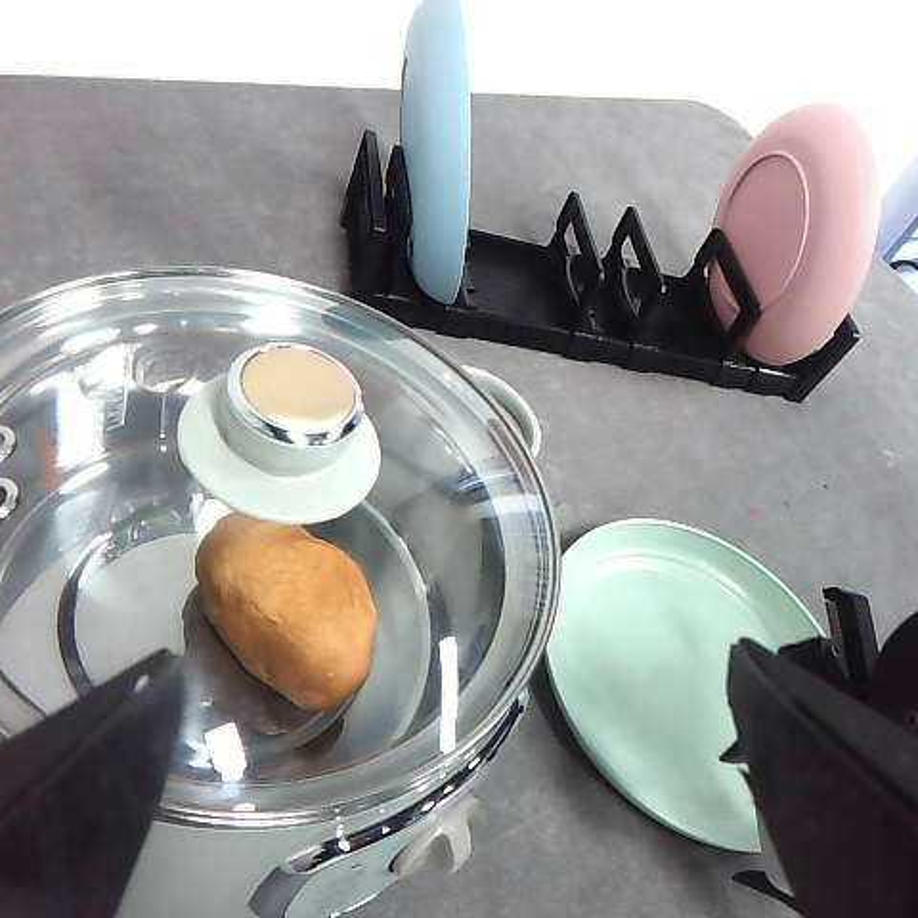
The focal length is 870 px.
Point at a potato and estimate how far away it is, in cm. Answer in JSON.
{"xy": [287, 597], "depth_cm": 34.8}
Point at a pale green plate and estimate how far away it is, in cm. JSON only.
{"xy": [658, 601], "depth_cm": 55.7}
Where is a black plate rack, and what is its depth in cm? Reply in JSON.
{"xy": [551, 297], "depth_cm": 71.8}
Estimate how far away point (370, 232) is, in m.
0.597
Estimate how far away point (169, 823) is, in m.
0.253
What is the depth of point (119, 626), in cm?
39.1
